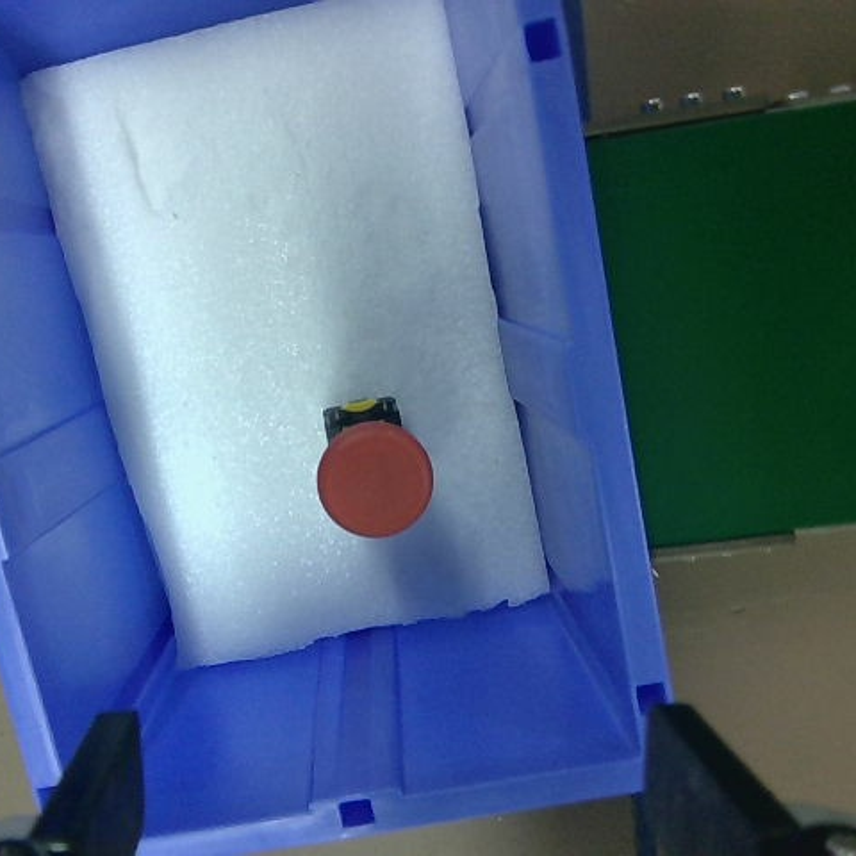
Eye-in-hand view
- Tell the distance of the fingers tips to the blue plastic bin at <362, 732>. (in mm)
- 140 millimetres, roughly.
